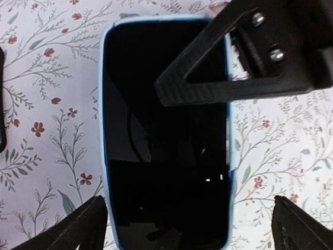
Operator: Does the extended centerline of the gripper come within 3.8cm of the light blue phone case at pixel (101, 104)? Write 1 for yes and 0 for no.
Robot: 0
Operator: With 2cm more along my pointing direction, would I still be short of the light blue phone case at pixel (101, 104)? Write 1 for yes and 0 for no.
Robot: 1
